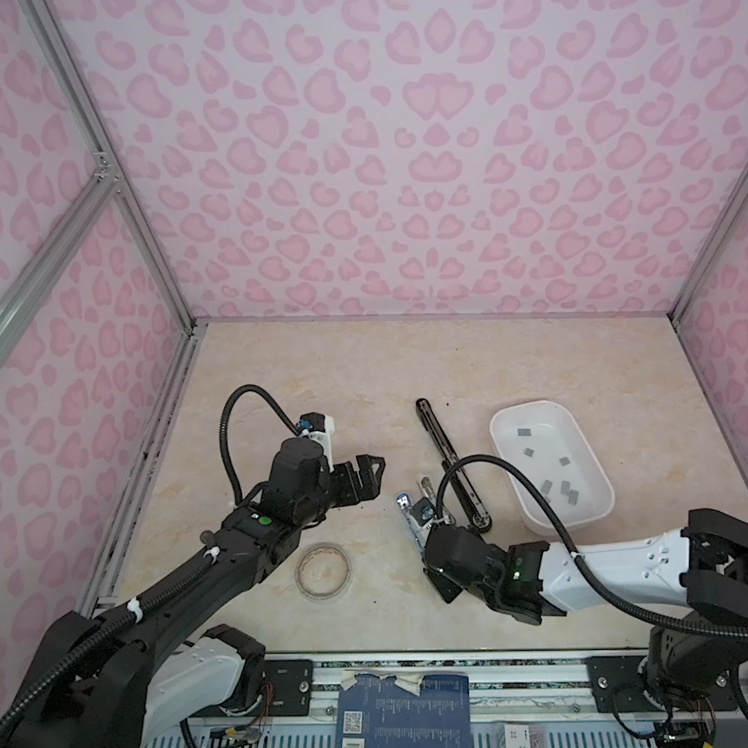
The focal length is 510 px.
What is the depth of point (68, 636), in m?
0.426
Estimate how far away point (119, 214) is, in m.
1.005
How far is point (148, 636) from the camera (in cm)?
44.5
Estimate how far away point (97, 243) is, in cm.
94.2
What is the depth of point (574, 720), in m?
0.724
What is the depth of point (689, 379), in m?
1.120
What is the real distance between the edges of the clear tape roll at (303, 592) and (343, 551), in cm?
8.9
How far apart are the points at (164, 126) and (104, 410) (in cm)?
53.1
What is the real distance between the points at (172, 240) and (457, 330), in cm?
65.5
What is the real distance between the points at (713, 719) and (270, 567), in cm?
64.4
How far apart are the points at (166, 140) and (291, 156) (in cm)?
22.5
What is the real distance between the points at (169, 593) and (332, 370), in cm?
67.8
